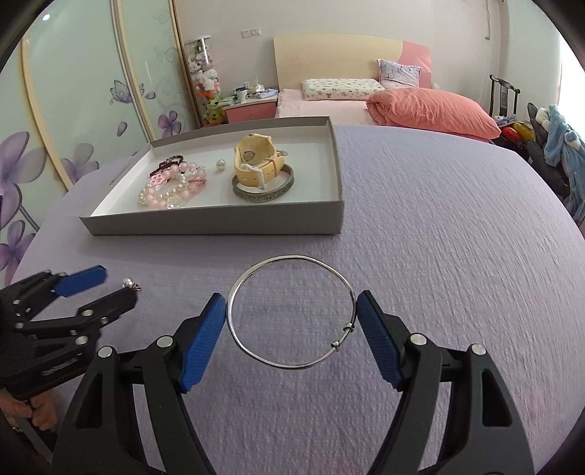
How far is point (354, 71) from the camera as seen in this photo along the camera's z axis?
1.576 meters

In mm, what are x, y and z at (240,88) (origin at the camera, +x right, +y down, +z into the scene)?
(-478, -1388, 1729)

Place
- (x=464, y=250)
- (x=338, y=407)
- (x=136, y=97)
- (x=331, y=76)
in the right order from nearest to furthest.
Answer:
1. (x=338, y=407)
2. (x=464, y=250)
3. (x=136, y=97)
4. (x=331, y=76)

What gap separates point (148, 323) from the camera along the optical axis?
0.458 feet

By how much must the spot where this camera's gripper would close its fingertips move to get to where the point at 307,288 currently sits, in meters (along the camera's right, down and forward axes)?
(0.009, -0.001, 0.024)

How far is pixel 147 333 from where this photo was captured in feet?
0.441

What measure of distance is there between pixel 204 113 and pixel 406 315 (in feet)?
7.664

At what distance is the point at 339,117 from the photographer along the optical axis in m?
1.186

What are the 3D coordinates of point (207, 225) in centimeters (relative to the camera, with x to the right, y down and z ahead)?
(-7.2, -1.0, 18.4)

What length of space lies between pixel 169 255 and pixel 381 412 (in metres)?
0.206

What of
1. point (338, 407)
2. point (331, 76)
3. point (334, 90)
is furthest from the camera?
point (331, 76)

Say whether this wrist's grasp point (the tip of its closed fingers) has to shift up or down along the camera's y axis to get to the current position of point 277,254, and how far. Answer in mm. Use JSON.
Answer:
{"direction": "up", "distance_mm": 23}

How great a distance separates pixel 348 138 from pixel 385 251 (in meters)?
0.217

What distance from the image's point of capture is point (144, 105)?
113.8 centimetres

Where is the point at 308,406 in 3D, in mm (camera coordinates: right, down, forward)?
(9, 95, 100)

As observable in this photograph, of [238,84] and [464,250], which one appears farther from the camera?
[238,84]

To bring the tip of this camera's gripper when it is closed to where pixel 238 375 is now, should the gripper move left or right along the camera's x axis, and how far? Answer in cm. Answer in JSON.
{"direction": "left", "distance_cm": 3.4}

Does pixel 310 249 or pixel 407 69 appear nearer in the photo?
pixel 310 249

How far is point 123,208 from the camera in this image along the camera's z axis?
0.820 feet

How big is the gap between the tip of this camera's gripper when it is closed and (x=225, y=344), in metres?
0.055

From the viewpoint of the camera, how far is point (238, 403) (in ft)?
0.337

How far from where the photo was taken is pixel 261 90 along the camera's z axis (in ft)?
5.502

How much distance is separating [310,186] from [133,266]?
0.652 ft

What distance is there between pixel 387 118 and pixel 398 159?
0.960 metres

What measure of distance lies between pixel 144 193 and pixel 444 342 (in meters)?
0.357

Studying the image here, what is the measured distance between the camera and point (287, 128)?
311 millimetres
